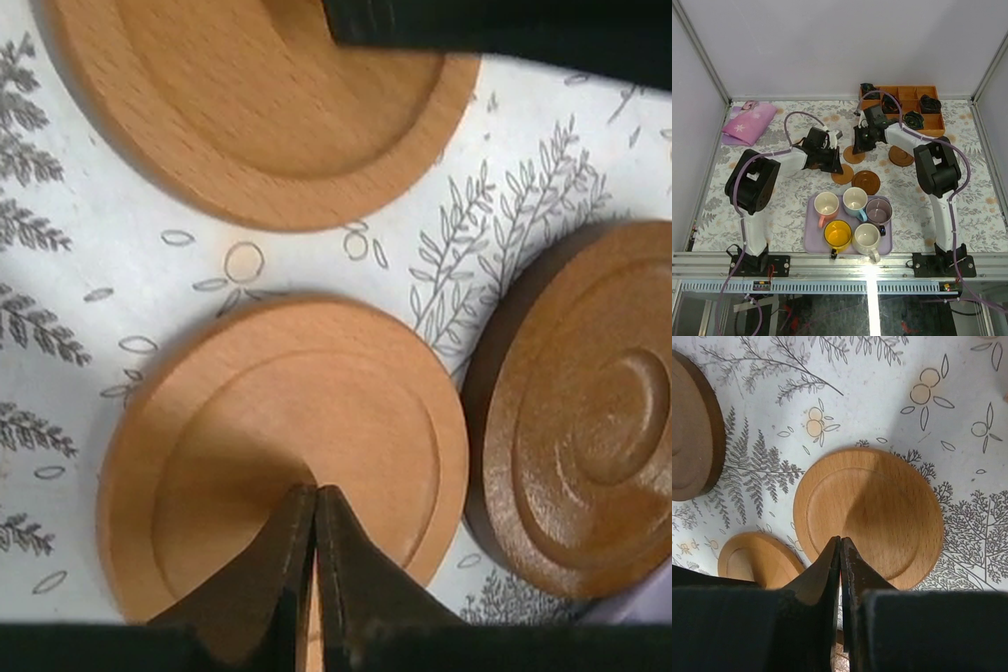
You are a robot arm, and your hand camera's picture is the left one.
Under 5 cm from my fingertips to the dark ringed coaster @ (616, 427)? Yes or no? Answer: no
